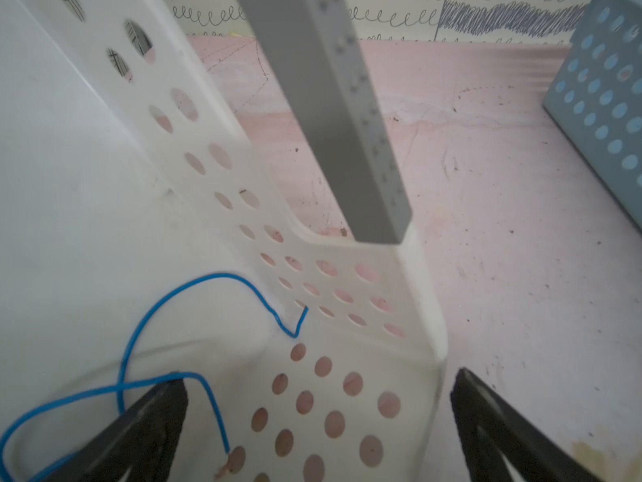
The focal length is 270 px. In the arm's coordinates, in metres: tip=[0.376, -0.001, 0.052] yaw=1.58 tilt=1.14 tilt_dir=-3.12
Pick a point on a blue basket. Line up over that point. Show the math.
Blue basket: at (627, 102)
Going straight down, the gripper lands at: (321, 405)
Offset right in the picture ≈ 0.196 m
Offset up in the picture ≈ 0.146 m
Picture right, in the arm's axes = (cos(yaw), sin(yaw)) = (cos(1.58), sin(1.58)) = (-0.009, 1.000)
Picture up, in the arm's axes = (-sin(yaw), cos(yaw)) = (-1.000, -0.009)
Move = offset right · picture right + offset up · picture up = 0.196 · (-0.009, 1.000) + 0.146 · (-1.000, -0.009) = (-0.148, 0.195) m
Target = tip + move = (0.376, -0.001) + (-0.148, 0.195) = (0.228, 0.194) m
Length of the move = √((-0.148)² + 0.195²) = 0.245 m
Already lined up (within 0.02 m)? 0.245 ≥ 0.02, so no
